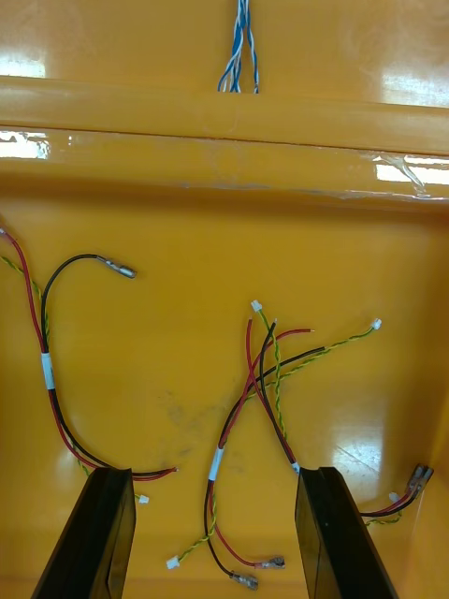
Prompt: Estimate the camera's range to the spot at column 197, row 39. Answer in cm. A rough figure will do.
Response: Somewhere near 18 cm.

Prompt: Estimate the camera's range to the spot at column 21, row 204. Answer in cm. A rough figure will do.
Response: Somewhere near 19 cm.

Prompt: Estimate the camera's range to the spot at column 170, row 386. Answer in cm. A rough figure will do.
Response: Somewhere near 22 cm.

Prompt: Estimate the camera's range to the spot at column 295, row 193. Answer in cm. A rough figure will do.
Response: Somewhere near 14 cm.

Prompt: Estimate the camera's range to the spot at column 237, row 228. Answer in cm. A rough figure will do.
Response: Somewhere near 20 cm.

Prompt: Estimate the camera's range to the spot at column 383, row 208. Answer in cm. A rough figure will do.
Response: Somewhere near 19 cm.

